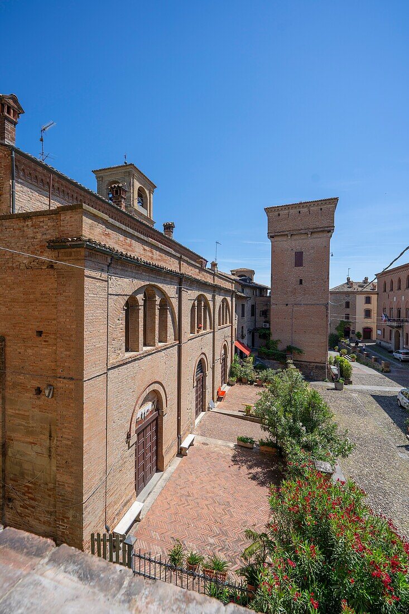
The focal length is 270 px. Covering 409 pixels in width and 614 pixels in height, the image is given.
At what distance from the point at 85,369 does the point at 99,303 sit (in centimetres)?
159

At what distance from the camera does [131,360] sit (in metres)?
8.13

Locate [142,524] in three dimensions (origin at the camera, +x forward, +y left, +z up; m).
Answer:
(8.12, 1.83, -6.45)

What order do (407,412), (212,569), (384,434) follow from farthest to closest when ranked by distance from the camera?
1. (407,412)
2. (384,434)
3. (212,569)

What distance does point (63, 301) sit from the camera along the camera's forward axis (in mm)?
6395

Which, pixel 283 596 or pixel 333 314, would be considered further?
pixel 333 314

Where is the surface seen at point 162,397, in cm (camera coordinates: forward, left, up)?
(1045, 162, -346)

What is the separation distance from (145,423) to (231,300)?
14696 mm

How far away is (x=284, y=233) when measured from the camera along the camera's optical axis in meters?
27.6

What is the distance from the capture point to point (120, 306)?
304 inches

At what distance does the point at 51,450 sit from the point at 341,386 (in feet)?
71.5

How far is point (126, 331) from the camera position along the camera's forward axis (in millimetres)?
8766

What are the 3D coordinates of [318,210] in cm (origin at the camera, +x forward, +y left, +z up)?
(2619, -1087, 919)

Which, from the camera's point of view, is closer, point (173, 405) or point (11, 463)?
point (11, 463)

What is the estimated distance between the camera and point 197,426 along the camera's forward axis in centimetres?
1474

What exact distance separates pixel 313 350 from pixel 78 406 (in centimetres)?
2424

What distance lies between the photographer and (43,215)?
6.68m

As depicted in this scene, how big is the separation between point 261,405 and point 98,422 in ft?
24.4

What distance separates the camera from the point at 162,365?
10.4 m

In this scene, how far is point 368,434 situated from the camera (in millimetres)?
14500

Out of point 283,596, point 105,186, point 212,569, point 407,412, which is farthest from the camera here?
point 105,186

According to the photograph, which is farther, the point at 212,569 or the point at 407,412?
the point at 407,412

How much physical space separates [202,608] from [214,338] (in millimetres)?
16749
